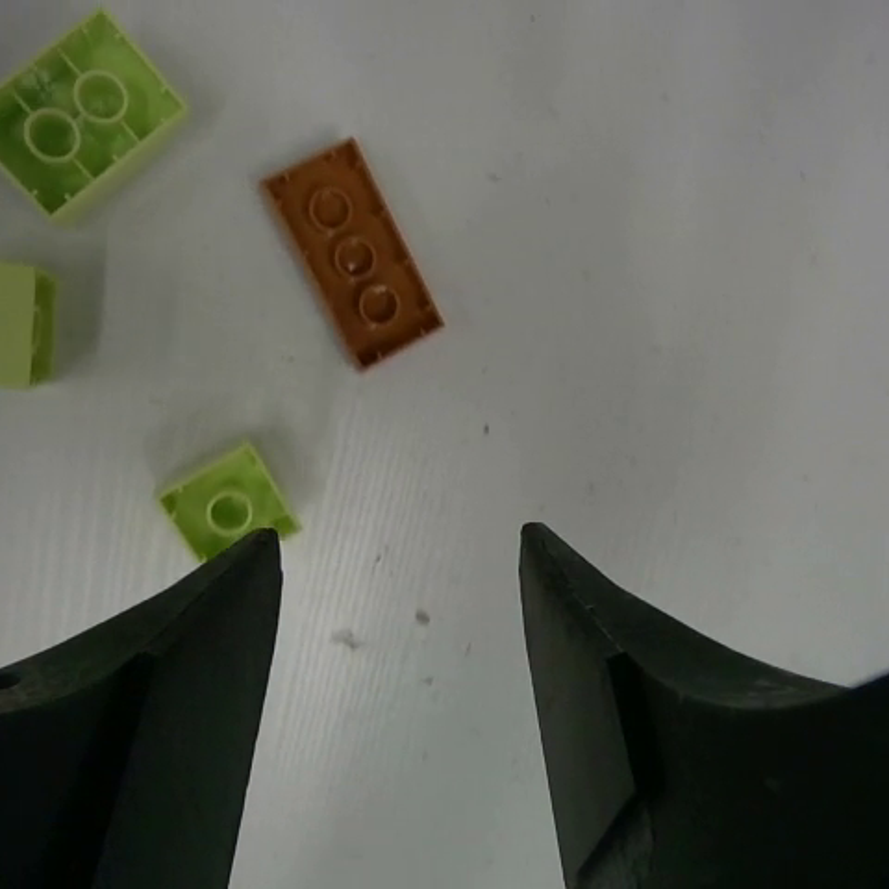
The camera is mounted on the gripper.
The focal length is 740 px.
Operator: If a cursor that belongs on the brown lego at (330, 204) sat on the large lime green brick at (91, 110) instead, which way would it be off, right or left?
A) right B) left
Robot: B
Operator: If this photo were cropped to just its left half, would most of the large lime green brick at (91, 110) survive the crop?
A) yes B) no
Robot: A
